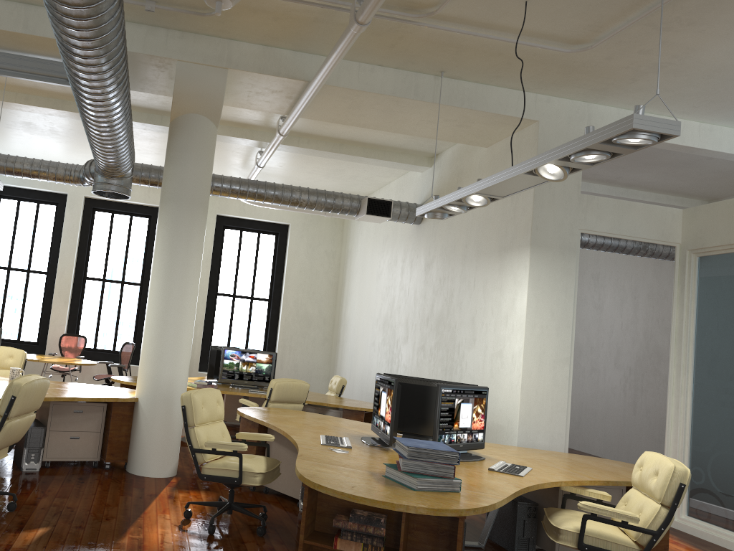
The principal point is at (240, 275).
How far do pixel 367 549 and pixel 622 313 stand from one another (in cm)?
1045

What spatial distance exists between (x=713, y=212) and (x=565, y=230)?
58.3 inches

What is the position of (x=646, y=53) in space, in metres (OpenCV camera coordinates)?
(3.71, -2.02, 5.79)

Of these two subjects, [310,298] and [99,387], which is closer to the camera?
[99,387]

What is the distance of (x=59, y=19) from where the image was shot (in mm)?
4084

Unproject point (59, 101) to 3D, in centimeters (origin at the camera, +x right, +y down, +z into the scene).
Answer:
(-251, -241, 881)

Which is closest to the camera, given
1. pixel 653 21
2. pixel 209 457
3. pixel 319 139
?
pixel 209 457

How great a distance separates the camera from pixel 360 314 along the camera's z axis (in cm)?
1191

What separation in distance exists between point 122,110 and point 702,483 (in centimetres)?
687

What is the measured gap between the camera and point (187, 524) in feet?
16.0

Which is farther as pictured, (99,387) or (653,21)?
(99,387)

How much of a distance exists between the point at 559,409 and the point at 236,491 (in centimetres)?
348

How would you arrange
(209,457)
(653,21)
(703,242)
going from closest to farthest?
(209,457), (653,21), (703,242)

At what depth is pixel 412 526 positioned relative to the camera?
362 cm

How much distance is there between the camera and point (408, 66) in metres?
6.60

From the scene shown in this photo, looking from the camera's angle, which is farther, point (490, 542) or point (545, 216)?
point (545, 216)

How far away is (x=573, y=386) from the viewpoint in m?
12.8

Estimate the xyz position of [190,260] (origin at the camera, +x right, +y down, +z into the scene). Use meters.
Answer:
(-0.51, -0.16, 6.53)

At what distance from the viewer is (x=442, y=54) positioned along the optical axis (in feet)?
20.5

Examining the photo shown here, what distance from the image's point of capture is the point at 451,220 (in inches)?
340

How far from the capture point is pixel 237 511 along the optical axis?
16.3 ft

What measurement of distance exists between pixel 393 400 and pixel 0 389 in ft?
11.7

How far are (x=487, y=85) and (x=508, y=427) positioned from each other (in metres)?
3.64
